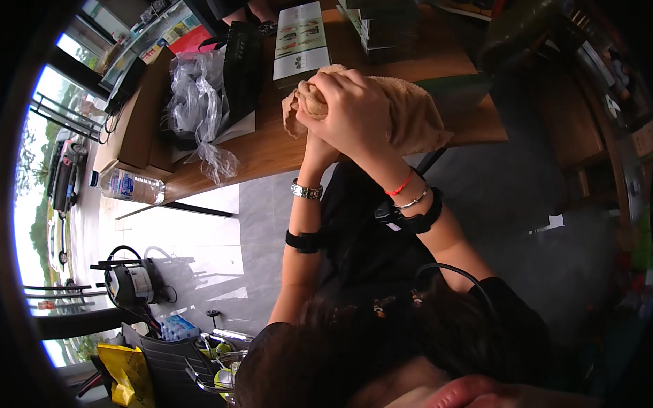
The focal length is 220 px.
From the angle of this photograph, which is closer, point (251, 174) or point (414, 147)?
point (414, 147)

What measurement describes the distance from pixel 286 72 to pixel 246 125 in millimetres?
137

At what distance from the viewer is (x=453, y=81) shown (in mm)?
238

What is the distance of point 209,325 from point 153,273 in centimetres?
70.6

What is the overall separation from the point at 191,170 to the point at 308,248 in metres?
0.322

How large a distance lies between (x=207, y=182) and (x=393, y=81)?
1.330 feet

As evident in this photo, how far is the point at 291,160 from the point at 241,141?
5.12 inches

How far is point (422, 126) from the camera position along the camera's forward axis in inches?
12.05

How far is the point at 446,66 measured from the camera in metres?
0.354

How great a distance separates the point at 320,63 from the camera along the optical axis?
0.309 metres

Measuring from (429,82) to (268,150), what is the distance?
1.013 ft

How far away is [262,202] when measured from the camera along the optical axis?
1.279 m

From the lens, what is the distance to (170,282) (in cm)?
131.7

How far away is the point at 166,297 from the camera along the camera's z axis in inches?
49.55

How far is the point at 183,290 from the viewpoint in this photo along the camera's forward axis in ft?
4.092

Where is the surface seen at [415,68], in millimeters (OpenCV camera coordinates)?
(185, -294, 365)

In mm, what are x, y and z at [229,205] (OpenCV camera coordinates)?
(-601, 9, 1238)

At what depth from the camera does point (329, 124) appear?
234 millimetres

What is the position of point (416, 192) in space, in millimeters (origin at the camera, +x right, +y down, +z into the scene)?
(124, -16, 276)
